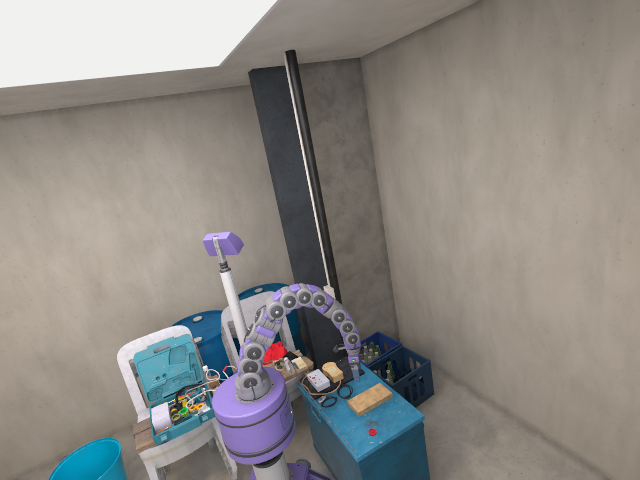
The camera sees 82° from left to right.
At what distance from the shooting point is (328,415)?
6.633 feet

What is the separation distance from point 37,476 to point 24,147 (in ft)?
7.84

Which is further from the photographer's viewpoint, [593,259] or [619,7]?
[593,259]

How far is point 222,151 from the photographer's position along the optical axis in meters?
3.03

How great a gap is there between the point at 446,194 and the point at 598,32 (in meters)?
1.12

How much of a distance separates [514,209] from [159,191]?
8.108 ft

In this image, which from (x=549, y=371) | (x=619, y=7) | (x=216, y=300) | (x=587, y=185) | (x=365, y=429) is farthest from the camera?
(x=216, y=300)

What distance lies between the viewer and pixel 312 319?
2.96 meters

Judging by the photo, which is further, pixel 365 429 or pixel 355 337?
pixel 365 429

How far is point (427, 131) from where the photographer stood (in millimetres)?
2383

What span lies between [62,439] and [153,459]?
139.5 centimetres

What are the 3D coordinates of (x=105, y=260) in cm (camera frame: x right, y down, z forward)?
(-161.8, 15.5, 277.1)

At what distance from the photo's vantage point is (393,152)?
2742 mm

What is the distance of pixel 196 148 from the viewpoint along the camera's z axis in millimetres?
2931

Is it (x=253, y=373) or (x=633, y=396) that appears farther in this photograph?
(x=633, y=396)

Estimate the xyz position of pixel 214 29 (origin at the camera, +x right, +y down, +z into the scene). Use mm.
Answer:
(-399, -795, 1388)

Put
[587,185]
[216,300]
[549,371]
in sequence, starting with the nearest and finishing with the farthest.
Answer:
[587,185] < [549,371] < [216,300]

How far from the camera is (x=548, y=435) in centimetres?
223.7

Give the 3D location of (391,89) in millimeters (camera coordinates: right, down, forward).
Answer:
(499, -1050, 2564)

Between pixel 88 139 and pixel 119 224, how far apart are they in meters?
0.63

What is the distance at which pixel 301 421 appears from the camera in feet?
9.06

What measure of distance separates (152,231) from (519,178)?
2561mm

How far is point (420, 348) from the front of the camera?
125.41 inches
